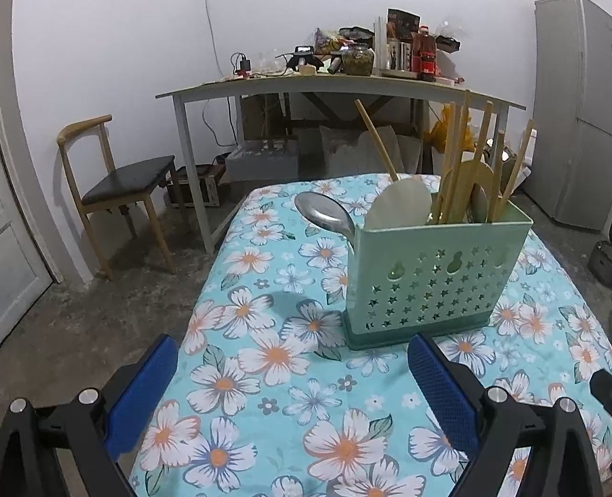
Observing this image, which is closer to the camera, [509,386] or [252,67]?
[509,386]

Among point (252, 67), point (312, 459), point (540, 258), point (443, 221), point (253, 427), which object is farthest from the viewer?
point (252, 67)

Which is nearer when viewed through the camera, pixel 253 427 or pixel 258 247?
pixel 253 427

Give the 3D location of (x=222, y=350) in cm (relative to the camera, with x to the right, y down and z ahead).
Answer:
(-8.5, 10.4, 27.4)

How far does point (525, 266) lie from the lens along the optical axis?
35.6cm

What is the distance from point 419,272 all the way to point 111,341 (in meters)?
1.019

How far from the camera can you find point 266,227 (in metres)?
0.467

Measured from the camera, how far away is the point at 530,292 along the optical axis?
31.7cm

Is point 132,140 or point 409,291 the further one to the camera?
point 132,140

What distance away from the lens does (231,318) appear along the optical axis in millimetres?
307

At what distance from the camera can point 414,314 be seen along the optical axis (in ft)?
0.870

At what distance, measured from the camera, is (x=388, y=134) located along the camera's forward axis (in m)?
1.318

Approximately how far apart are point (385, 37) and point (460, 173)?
1.219 meters

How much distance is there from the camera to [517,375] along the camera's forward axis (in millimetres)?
224

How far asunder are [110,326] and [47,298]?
0.537 meters

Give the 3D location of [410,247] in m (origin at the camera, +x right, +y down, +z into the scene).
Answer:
(0.082, -0.001, 0.217)

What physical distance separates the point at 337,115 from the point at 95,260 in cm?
161.6

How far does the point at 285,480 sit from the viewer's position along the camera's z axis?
0.560ft

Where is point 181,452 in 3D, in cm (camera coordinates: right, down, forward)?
(-10.3, 17.2, 18.2)

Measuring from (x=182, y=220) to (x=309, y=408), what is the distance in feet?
4.821

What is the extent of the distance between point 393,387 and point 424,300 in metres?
0.087

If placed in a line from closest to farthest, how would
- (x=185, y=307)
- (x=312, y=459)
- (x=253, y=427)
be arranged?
(x=312, y=459) → (x=253, y=427) → (x=185, y=307)

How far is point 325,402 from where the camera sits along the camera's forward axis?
0.231m
